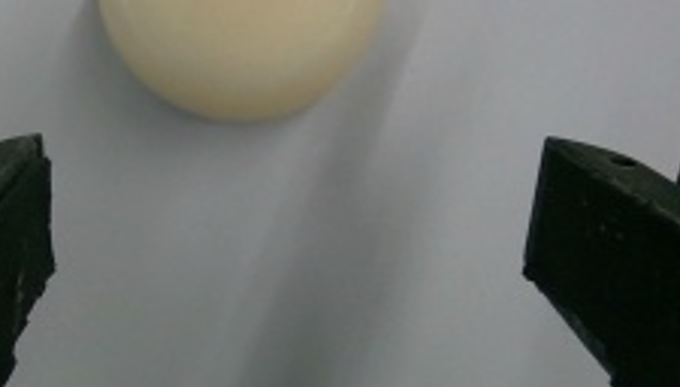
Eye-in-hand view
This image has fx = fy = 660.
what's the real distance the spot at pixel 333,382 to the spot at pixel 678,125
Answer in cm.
A string stretched from the spot at pixel 333,382 to the spot at pixel 678,125 would measure 11.1 centimeters.
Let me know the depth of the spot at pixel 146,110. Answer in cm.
The distance from the camera to the spot at pixel 146,110 is 17.2 centimeters.
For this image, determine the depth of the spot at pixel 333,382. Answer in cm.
From the look of it, the spot at pixel 333,382 is 17.3 centimeters from the camera.
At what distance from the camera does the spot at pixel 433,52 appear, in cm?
The camera sees the spot at pixel 433,52 at a depth of 18.0 centimeters.
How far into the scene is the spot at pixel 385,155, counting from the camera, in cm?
Seen from the camera, the spot at pixel 385,155 lies at a depth of 17.7 centimeters.
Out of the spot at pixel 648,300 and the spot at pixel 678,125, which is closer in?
In the comparison between the spot at pixel 648,300 and the spot at pixel 678,125, the closer to the camera is the spot at pixel 648,300.
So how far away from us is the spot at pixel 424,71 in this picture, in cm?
The camera is separated from the spot at pixel 424,71 by 17.9 centimeters.
